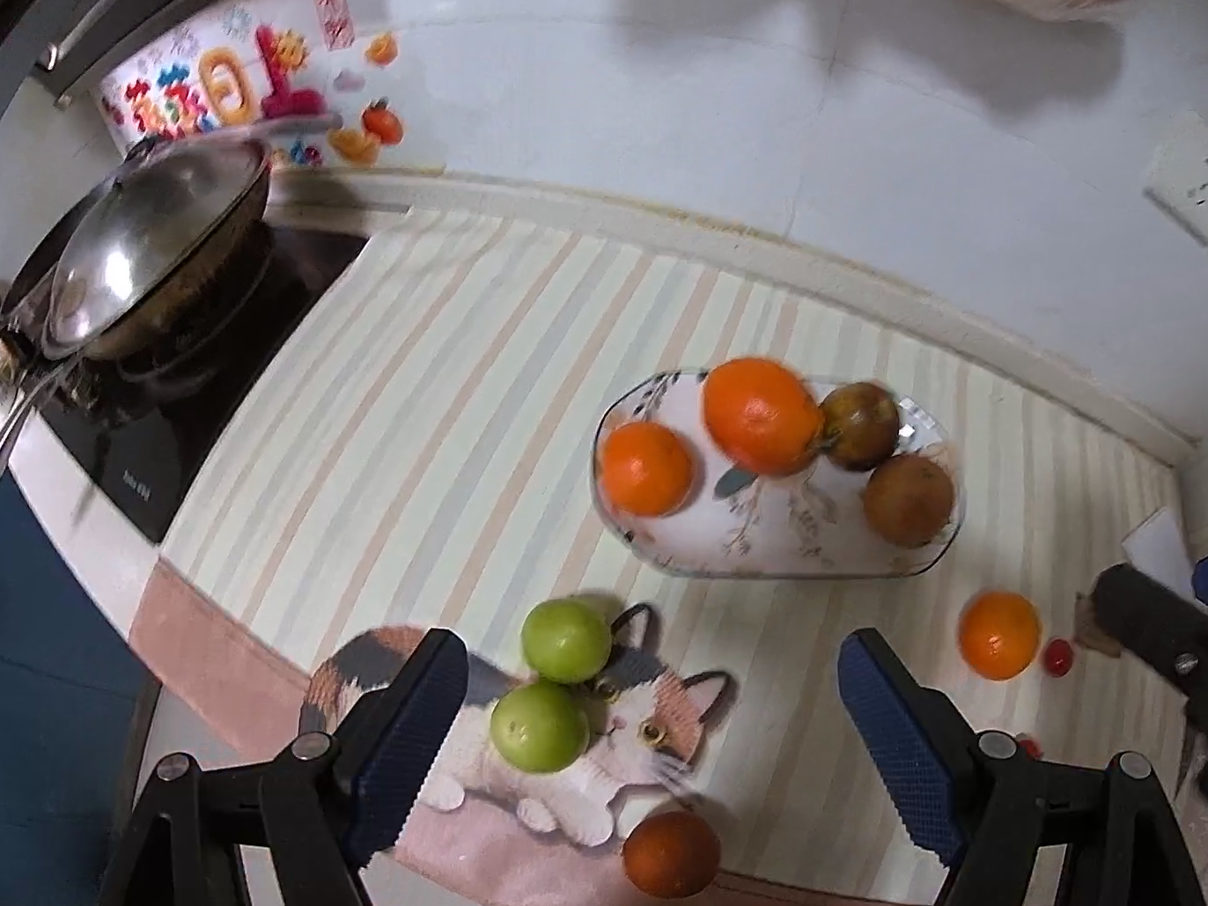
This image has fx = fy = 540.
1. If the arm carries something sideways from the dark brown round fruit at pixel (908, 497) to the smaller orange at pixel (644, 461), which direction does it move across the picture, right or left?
left
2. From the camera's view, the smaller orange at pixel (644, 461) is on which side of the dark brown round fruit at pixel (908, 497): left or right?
left
